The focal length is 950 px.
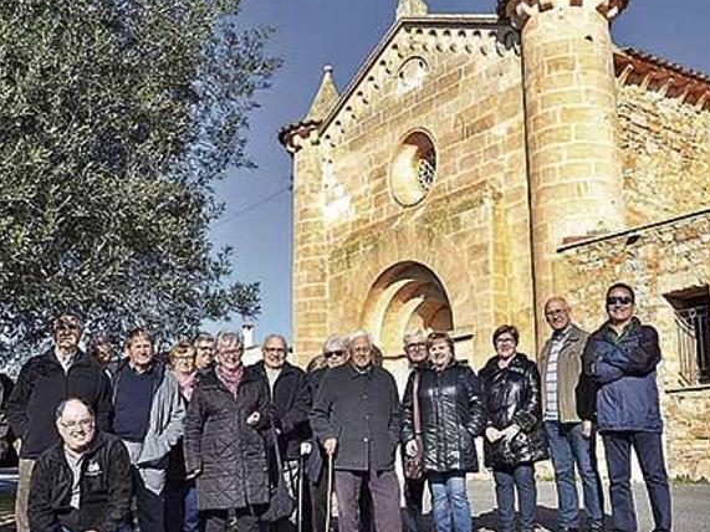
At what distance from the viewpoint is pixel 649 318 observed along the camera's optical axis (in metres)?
12.8

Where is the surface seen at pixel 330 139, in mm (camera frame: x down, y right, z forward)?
(-2715, -531, 20563)

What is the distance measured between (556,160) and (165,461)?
9.14 m

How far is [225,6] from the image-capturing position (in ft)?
33.5

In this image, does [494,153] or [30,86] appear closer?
[30,86]

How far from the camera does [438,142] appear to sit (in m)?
17.7

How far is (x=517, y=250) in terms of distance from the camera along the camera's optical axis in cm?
1565

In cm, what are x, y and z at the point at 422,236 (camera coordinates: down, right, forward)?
(-53, 123, 1735)

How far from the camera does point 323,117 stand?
20.6m

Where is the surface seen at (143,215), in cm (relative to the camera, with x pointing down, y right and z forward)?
(-45, -188, 857)

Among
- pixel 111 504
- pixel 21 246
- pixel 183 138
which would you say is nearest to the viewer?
pixel 111 504

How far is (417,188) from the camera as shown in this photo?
61.1 ft

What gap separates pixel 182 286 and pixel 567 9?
8.46 metres

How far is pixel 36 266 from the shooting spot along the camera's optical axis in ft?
24.9

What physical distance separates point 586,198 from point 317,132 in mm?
7865

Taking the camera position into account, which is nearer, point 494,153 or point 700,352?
point 700,352

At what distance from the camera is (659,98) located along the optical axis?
17.1 m

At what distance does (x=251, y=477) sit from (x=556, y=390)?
242 centimetres

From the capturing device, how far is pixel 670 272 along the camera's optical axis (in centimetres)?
1248

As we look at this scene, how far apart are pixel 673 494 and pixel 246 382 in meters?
5.69

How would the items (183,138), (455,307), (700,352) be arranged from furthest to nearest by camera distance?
(455,307), (700,352), (183,138)

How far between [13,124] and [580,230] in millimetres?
9196

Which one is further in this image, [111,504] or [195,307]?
[195,307]
